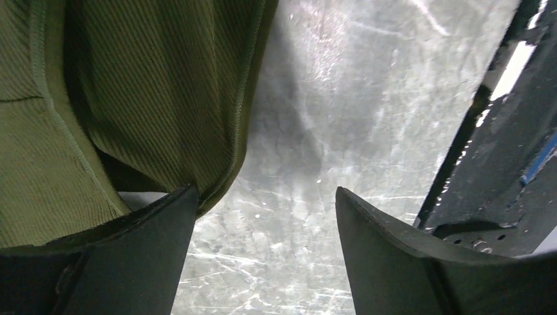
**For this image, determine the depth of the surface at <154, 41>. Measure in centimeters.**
Roughly 11.1 centimeters.

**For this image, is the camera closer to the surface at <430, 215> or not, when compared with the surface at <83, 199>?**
No.

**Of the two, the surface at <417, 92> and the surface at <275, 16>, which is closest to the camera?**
The surface at <275, 16>, it seems.

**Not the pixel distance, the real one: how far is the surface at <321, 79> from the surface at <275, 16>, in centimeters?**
Straight line: 3.5 centimeters.

